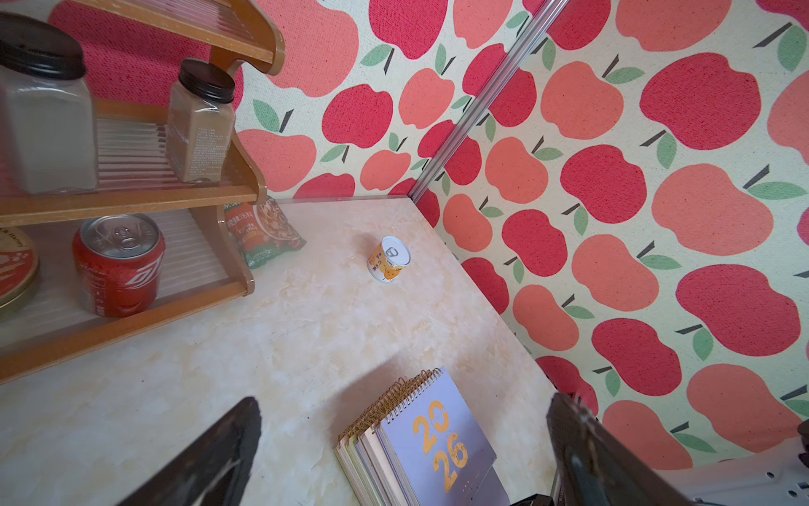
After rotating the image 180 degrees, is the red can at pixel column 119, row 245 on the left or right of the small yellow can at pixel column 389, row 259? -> Right.
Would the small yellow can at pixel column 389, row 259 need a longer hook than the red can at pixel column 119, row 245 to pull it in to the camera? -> Yes.
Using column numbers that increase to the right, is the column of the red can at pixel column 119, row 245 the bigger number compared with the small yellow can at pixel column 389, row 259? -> No.
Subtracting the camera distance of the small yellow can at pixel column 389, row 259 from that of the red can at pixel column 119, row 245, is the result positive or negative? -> Negative.
